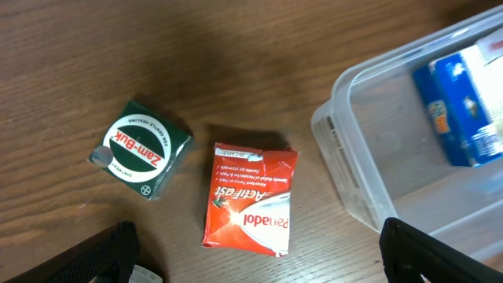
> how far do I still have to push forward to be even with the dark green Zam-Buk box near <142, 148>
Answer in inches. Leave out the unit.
4.5
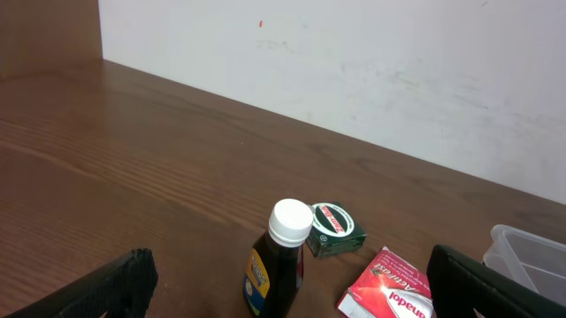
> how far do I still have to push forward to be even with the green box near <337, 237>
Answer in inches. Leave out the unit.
6.9
